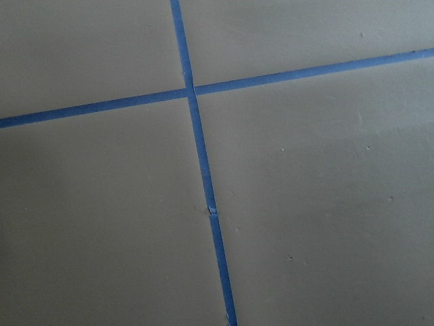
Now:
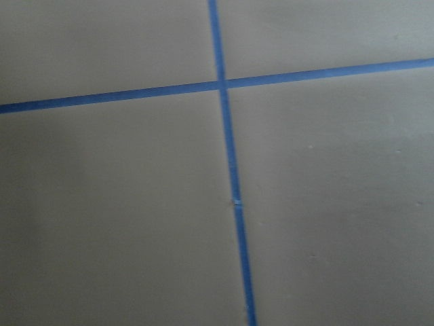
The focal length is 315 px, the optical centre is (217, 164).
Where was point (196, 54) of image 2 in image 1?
[161, 62]
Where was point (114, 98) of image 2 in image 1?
[79, 112]
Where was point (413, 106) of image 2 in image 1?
[381, 103]
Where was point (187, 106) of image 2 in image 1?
[156, 115]
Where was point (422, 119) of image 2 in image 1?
[390, 115]
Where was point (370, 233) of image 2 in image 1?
[346, 231]
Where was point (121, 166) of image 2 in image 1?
[92, 181]
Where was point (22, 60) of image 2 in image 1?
out of view
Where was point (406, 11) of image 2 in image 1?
[369, 8]
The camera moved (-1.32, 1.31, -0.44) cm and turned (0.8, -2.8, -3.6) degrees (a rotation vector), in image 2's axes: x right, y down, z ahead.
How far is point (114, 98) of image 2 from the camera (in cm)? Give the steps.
In image 1: (79, 112)
Lens distortion: small
Without the rotation = (79, 112) rotated by (-0.8, 2.8, 3.6) degrees = (101, 110)
Parallax in x = 101 - 114 = -13 px
Pixels from centre = 101 - 217 = -116 px
Depth = (focal length * move right - pixels from centre * move ahead) / parallax = (315 * (-1.32) - (-116) * (-0.44)) / (-13) = (-415.8 - 51.04) / (-13) = -466.84 / (-13) = 35.9 cm
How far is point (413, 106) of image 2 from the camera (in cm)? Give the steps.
In image 1: (381, 103)
Lens distortion: small
Without the rotation = (381, 103) rotated by (-0.8, 2.8, 3.6) degrees = (404, 117)
Parallax in y = 117 - 106 = 11 px
Pixels from centre = 117 - 164 = -47 px
Depth = (focal length * move down - pixels from centre * move ahead) / parallax = (315 * 1.31 - (-47) * (-0.44)) / 11 = (412.65 - 20.68) / 11 = 391.97 / 11 = 35.6 cm
